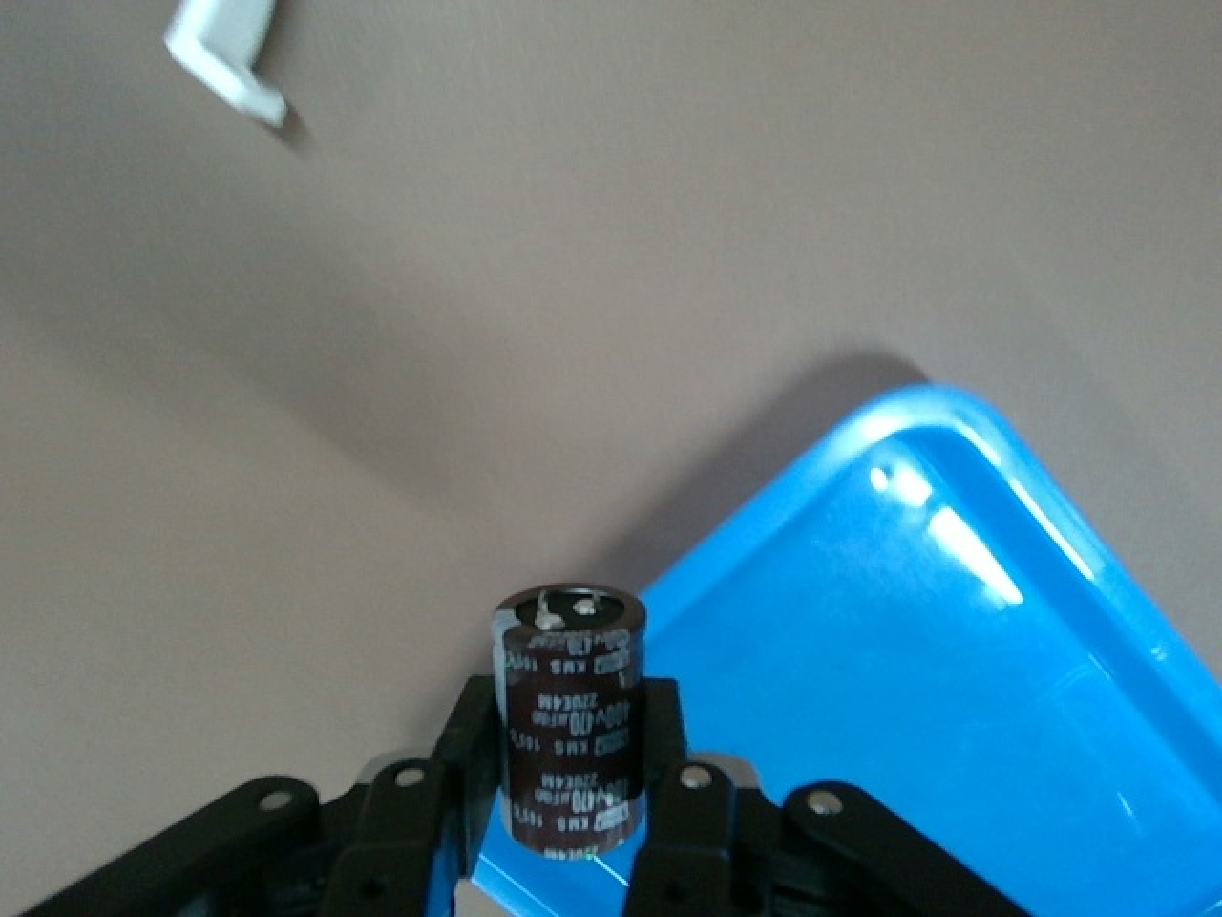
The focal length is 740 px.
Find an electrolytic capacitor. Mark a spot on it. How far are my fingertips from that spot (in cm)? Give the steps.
Where the fingertips would meet: at (570, 746), depth ≈ 16.4 cm
Electrolytic capacitor: at (571, 717), depth ≈ 13.4 cm
Forward = object depth − fingertip depth = 13.4 − 16.4 = -3.0 cm
Right of the fingertips ≈ 0.2 cm
Down from the fingertips ≈ -1.7 cm
Total distance = √(forward² + right² + down²) = √((-3.0)² + 0.2² + (-1.7)²) = 3.5 cm
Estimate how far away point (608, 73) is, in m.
0.237
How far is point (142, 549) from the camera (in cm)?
28.0
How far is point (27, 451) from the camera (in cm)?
26.9
